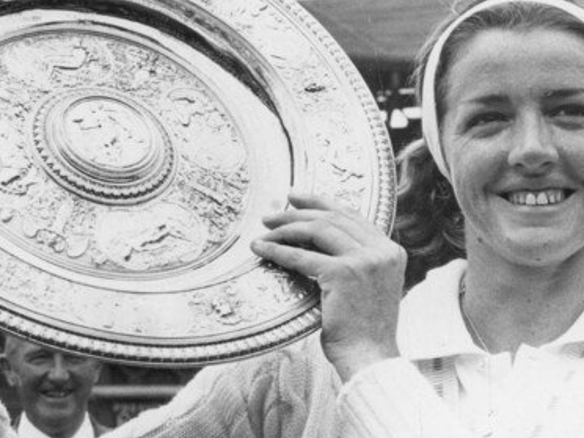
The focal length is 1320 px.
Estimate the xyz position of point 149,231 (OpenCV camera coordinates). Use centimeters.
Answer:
(-19, 2, 176)

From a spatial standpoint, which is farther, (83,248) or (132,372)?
(132,372)

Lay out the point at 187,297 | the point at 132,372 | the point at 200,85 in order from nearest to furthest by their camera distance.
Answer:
the point at 187,297, the point at 200,85, the point at 132,372

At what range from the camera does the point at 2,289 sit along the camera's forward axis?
5.00ft

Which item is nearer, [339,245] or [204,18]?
[339,245]

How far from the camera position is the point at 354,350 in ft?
5.34

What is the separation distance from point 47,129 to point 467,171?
0.56 metres

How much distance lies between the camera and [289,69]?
1.95 m

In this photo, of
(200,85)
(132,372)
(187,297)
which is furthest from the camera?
(132,372)

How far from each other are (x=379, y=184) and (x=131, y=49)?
1.37 feet

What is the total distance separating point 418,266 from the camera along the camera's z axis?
2355mm

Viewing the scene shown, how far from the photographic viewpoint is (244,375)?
6.32ft

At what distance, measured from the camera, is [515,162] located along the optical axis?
1687 millimetres

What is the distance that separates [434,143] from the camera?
1.88 metres

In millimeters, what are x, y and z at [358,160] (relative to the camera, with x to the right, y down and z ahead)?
(94, -82, 1860)

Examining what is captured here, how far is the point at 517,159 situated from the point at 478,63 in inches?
6.1

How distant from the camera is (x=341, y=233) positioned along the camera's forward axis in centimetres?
168

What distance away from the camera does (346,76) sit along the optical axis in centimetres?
194

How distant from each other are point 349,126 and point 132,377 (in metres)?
10.1

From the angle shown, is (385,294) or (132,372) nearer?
(385,294)

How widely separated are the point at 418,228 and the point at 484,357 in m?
0.43

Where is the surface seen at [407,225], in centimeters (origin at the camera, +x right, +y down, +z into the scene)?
(19, 1, 212)

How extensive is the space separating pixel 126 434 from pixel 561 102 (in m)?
0.77
